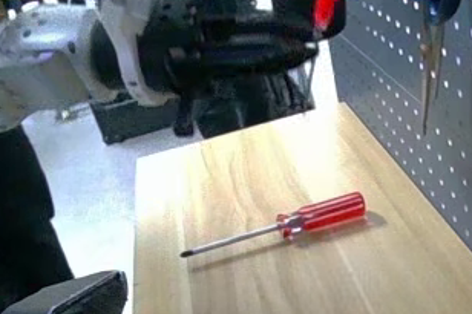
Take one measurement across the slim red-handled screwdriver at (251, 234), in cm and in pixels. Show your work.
Real size ≈ 18.1 cm
Endpoints: (180, 254), (364, 203)
Size in pixels = √((364 − 180)² + (254 − 203)²) = 191 px
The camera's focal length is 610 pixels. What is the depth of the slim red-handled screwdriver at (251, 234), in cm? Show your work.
Depth = focal length × real size ÷ size in pixels = 610 × 18.1 ÷ 191 = 57.8 cm
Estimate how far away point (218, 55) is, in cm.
36.9
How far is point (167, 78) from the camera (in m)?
0.37
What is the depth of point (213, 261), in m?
0.57
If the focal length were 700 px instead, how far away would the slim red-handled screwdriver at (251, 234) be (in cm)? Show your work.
Depth = focal length × real size ÷ size in pixels = 700 × 18.1 ÷ 191 = 66.3 cm
